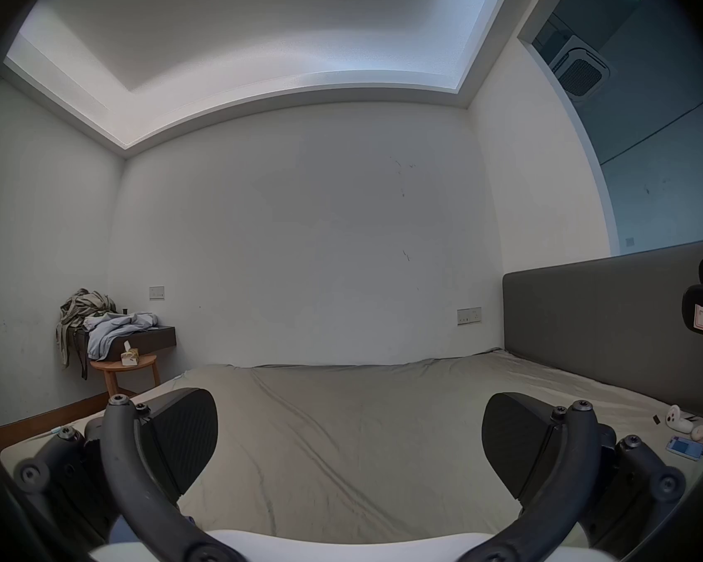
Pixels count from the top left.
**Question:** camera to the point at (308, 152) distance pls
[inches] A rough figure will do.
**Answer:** 56 in

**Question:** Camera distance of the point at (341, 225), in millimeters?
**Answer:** 1404 mm

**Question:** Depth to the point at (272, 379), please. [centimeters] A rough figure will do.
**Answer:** 114 cm

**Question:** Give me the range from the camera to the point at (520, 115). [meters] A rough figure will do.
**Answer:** 0.91 m

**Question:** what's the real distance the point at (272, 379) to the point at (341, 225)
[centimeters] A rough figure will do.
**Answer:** 97 cm

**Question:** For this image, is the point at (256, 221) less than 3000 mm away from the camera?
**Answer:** yes

